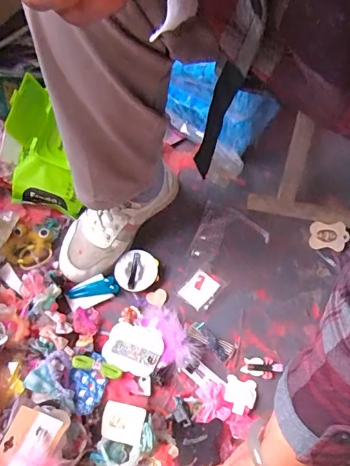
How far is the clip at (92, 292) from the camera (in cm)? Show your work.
Endpoints: (68, 303), (117, 283)
Physical span ~ 7.9 cm
Span in pixels = sqrt((117 - 68)**2 + (303 - 283)**2) = 53 px
Focal length ~ 420 px
Distance = focal length * physical span / span in pixels = 420 * 7.9 / 53 = 62.6 cm
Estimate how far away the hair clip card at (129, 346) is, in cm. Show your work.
Endpoints: (107, 339), (161, 357)
Physical span ~ 7.9 cm
Span in pixels = sqrt((161 - 107)**2 + (357 - 339)**2) = 57 px
Distance = focal length * physical span / span in pixels = 420 * 7.9 / 57 = 58.2 cm
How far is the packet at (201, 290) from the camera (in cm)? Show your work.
Endpoints: (212, 275), (187, 303)
Physical span ~ 5.6 cm
Span in pixels = sqrt((212 - 187)**2 + (303 - 275)**2) = 38 px
Distance = focal length * physical span / span in pixels = 420 * 5.6 / 38 = 61.9 cm
